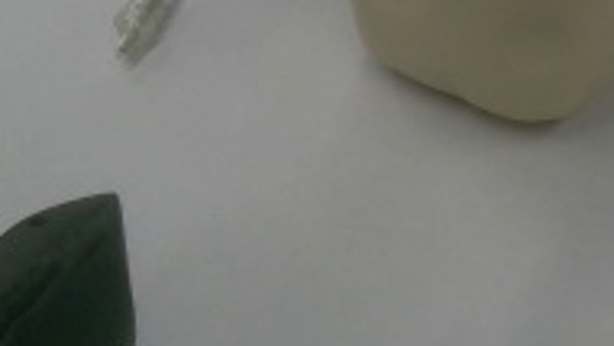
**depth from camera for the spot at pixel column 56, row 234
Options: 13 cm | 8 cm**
8 cm

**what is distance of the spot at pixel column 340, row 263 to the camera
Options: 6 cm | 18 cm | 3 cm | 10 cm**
18 cm

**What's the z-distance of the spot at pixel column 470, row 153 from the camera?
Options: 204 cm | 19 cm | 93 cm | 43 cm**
19 cm

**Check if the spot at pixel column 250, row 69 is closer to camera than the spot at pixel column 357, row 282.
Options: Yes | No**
No

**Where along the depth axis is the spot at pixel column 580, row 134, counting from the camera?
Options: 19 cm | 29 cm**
19 cm

